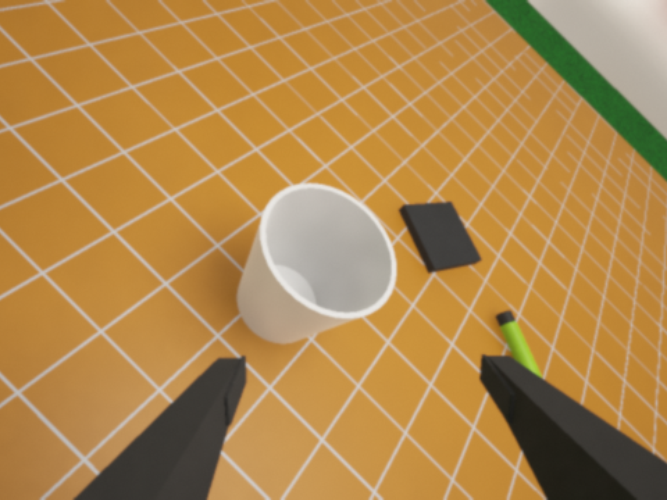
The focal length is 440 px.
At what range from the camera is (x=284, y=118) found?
428mm

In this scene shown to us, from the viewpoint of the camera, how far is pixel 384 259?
28.7 centimetres

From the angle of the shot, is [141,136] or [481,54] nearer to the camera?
[141,136]

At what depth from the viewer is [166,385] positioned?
0.26 m

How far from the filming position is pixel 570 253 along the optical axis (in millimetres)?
564

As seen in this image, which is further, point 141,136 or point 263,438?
point 141,136

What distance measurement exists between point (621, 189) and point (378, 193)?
541 mm

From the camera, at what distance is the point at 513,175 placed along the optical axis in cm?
59.1

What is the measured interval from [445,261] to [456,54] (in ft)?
1.39

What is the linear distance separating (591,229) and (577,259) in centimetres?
8.7

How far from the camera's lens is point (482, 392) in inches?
14.97

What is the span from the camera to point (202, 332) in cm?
28.9

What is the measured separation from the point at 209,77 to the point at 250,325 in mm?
242

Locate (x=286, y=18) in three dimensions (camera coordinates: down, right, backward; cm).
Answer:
(-26.9, -5.5, -51.4)

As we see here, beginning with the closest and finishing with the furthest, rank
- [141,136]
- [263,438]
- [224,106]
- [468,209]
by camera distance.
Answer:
[263,438] < [141,136] < [224,106] < [468,209]

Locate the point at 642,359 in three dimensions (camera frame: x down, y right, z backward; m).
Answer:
(0.130, 0.367, -0.525)

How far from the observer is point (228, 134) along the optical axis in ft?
1.26
